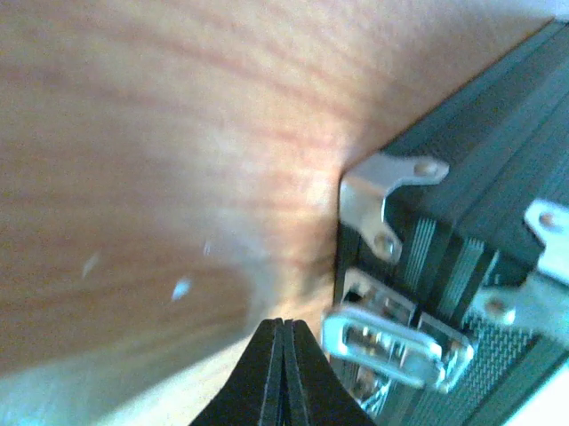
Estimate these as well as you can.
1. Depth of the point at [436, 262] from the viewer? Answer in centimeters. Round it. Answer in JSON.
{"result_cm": 8}
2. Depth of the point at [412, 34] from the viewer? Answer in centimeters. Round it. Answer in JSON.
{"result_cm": 9}
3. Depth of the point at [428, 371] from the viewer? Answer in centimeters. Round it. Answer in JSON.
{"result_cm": 9}
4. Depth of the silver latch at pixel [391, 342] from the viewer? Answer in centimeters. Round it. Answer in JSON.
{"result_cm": 10}
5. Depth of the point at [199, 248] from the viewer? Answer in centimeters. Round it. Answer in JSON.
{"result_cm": 7}
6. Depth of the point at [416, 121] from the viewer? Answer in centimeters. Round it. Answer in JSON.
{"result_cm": 12}
